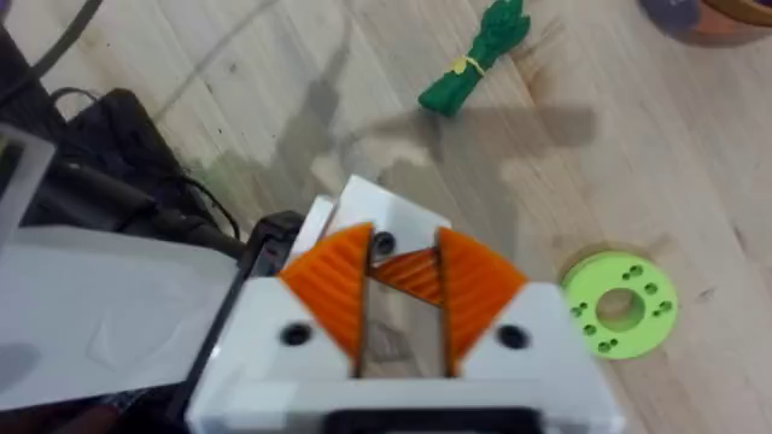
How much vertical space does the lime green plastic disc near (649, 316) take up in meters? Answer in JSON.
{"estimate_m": 0.020}
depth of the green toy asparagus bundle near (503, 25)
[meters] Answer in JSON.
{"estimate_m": 0.323}
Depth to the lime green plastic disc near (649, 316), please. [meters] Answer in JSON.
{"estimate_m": 0.355}
